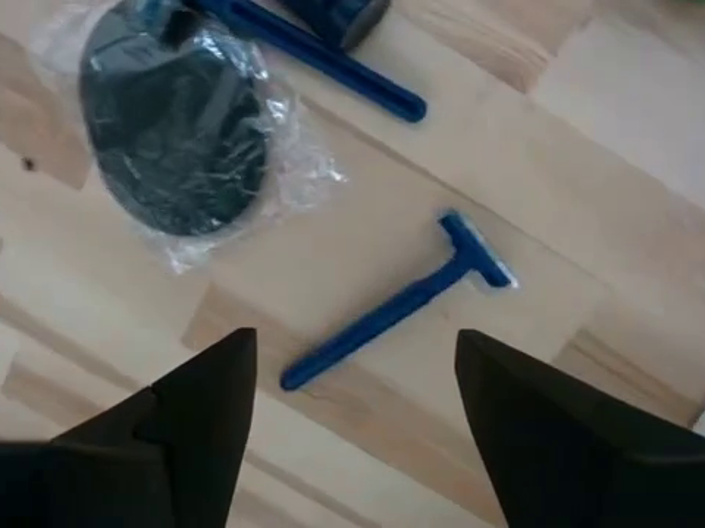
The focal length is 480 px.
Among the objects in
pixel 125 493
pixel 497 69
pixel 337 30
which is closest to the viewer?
pixel 125 493

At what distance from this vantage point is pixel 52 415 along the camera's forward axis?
0.25 m

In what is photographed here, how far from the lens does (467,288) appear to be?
8.56 inches

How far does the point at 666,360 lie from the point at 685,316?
0.02m

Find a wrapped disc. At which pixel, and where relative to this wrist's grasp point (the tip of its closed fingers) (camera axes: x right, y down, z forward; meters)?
(178, 132), offset (-0.075, -0.075, 0.087)

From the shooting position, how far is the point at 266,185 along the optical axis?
208 mm

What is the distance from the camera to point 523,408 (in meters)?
0.08

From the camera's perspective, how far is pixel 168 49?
18.6 cm

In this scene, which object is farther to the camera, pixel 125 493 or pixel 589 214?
pixel 589 214

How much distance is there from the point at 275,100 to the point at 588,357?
0.18 metres

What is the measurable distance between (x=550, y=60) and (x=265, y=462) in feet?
0.76

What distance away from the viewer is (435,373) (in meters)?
0.23

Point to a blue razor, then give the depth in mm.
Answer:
[392,307], 214 mm

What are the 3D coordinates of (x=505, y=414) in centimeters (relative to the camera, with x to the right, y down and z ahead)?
(2.7, 2.6, 8.5)

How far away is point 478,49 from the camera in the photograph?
190 mm

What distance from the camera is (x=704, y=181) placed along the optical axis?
0.656 ft

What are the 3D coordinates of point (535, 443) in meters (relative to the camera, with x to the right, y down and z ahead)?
(0.029, 0.028, 0.077)

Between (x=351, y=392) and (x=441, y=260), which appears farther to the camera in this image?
(x=351, y=392)

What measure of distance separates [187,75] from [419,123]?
0.318ft
